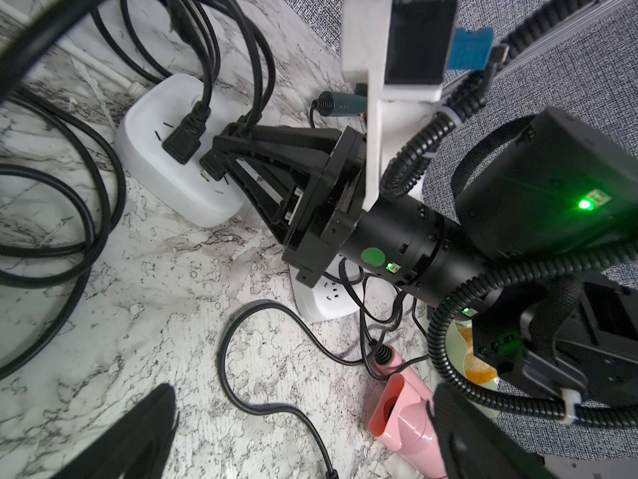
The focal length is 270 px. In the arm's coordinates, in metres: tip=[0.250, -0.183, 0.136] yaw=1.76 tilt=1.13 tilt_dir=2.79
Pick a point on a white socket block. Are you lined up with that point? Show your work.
White socket block: pixel (207, 200)
Spot straight below the gripper: (160, 385)
Error right in the image ≈ -0.003 m
Error up in the image ≈ 0.114 m
Image right, in the arm's axes = (cos(yaw), sin(yaw)) = (cos(1.76), sin(1.76)) = (-0.188, 0.982)
Image up, in the arm's axes = (-sin(yaw), cos(yaw)) = (-0.982, -0.188)
Move = error right × image right + error up × image up = -0.003 × (-0.188, 0.982) + 0.114 × (-0.982, -0.188) = (-0.111, -0.024) m
Goal = tip + move = (0.250, -0.183) + (-0.111, -0.024) = (0.139, -0.207) m
Length of the move = √((-0.111)² + (-0.024)²) = 0.114 m
Lined up (within 0.02 m)? 0.114 ≥ 0.02, so no
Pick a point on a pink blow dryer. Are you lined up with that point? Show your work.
Pink blow dryer: pixel (398, 424)
Spot straight below the gripper: (160, 385)
Error right in the image ≈ 0.244 m
Error up in the image ≈ -0.043 m
Image right, in the arm's axes = (cos(yaw), sin(yaw)) = (cos(1.76), sin(1.76)) = (-0.188, 0.982)
Image up, in the arm's axes = (-sin(yaw), cos(yaw)) = (-0.982, -0.188)
Move = error right × image right + error up × image up = 0.244 × (-0.188, 0.982) + (-0.043) × (-0.982, -0.188) = (-0.004, 0.248) m
Goal = tip + move = (0.250, -0.183) + (-0.004, 0.248) = (0.246, 0.065) m
Length of the move = √((-0.004)² + 0.248²) = 0.248 m
Lined up (within 0.02 m)? 0.248 ≥ 0.02, so no
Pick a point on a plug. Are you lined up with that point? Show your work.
Plug: pixel (180, 143)
Spot straight below the gripper: (160, 385)
Error right in the image ≈ -0.030 m (measured in the arm's xy plane; from this camera angle, the point appears right of the landing spot)
Error up in the image ≈ 0.140 m
Image right, in the arm's axes = (cos(yaw), sin(yaw)) = (cos(1.76), sin(1.76)) = (-0.188, 0.982)
Image up, in the arm's axes = (-sin(yaw), cos(yaw)) = (-0.982, -0.188)
Move = error right × image right + error up × image up = -0.030 × (-0.188, 0.982) + 0.140 × (-0.982, -0.188) = (-0.132, -0.056) m
Goal = tip + move = (0.250, -0.183) + (-0.132, -0.056) = (0.118, -0.239) m
Length of the move = √((-0.132)² + (-0.056)²) = 0.143 m
Lined up (within 0.02 m)? 0.143 ≥ 0.02, so no
